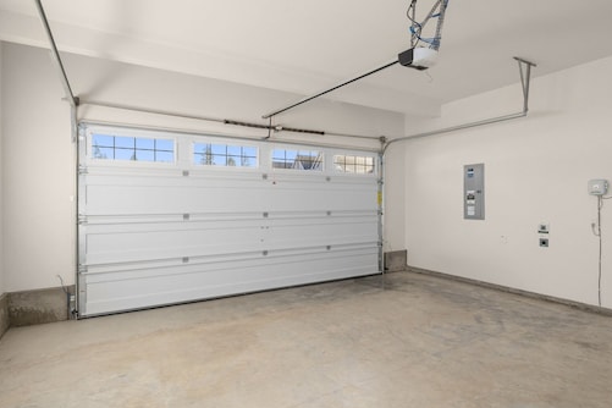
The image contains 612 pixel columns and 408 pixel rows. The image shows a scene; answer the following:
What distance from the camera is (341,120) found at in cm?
614

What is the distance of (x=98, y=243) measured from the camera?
4.33 metres

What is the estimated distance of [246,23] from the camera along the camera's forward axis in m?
3.40

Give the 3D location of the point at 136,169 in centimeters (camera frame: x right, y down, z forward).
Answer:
(-216, -45, 453)

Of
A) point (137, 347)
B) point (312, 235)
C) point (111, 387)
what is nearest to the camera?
point (111, 387)

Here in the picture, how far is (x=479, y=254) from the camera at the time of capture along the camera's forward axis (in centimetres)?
552

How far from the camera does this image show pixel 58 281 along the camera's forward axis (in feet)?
13.7

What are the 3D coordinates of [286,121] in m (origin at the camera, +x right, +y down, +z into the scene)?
(-0.30, -1.33, 5.57)

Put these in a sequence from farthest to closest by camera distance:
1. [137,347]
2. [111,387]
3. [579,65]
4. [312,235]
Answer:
[312,235], [579,65], [137,347], [111,387]

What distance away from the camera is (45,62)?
4.08 m

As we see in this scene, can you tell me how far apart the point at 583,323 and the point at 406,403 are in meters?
2.85

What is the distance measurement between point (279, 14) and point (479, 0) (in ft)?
5.82

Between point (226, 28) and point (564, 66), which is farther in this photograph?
point (564, 66)

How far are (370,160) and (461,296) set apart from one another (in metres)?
2.90

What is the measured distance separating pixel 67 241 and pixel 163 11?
284 centimetres

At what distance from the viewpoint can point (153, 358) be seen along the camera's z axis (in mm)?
3137

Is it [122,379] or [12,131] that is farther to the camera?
[12,131]

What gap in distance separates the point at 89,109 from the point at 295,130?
2.77m

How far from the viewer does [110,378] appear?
110 inches

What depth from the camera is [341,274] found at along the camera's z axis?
6159 mm

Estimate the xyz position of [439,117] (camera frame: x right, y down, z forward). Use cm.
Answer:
(244, -157, 615)

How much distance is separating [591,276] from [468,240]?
1790 millimetres

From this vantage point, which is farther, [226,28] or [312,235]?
[312,235]
